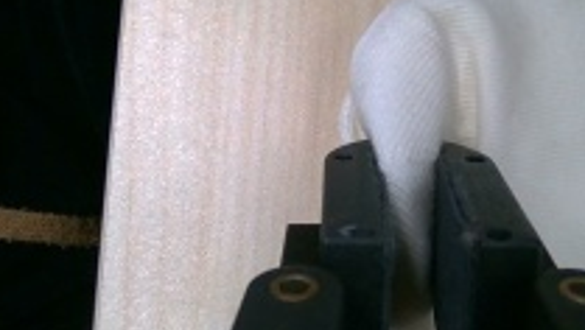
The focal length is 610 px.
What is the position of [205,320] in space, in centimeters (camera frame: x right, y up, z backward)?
(-1.6, -2.9, -11.6)

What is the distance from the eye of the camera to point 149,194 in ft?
0.398

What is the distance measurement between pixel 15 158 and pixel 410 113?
0.549 feet

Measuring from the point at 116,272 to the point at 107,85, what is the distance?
131 mm

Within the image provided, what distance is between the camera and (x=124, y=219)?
0.120 metres

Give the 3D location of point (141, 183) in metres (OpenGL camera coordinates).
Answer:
(-0.029, -0.003, -0.122)

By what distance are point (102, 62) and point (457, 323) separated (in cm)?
19.3

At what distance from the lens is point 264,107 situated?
123 millimetres

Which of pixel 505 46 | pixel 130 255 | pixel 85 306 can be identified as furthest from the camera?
pixel 85 306

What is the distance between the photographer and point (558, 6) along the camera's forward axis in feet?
0.339

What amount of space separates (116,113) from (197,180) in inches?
0.86

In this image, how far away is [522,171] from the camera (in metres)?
0.095

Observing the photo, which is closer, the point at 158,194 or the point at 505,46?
the point at 505,46

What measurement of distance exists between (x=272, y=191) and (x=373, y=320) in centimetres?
5.1

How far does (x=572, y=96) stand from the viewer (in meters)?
0.097

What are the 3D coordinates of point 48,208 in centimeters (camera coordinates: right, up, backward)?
(-8.3, -1.5, -21.8)

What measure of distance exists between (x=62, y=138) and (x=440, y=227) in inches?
6.87

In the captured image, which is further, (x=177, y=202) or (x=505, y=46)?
(x=177, y=202)

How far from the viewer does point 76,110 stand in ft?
0.754

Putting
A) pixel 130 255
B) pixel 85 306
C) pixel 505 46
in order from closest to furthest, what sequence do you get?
pixel 505 46, pixel 130 255, pixel 85 306

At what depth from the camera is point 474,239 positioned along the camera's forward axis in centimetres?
6.8

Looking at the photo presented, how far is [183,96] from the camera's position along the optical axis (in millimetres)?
125

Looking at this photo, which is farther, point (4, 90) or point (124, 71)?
point (4, 90)
